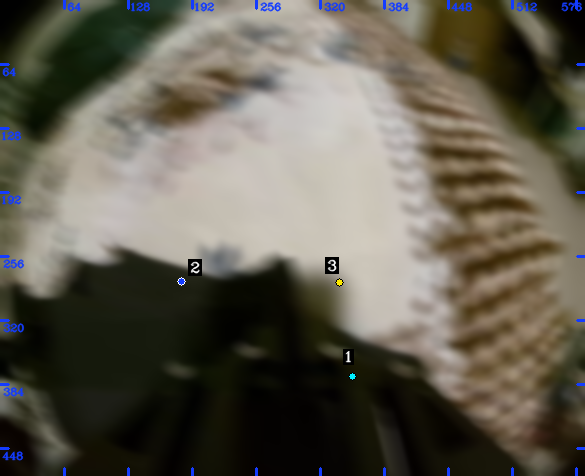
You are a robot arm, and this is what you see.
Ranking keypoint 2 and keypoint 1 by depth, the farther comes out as keypoint 2.
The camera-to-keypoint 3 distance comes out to 17 cm.
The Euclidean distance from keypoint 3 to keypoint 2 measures 13 cm.
